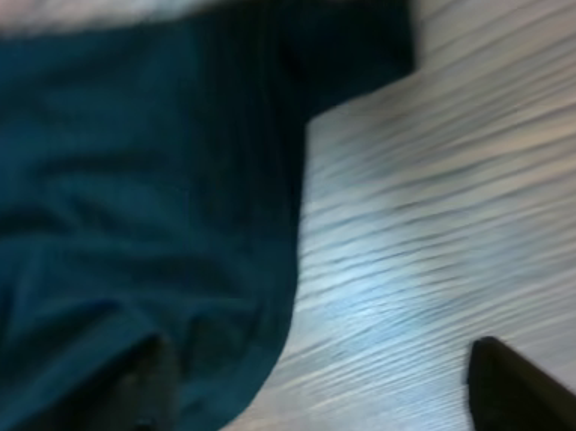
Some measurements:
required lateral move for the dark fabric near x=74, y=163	Left
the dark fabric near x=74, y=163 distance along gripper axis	107 mm
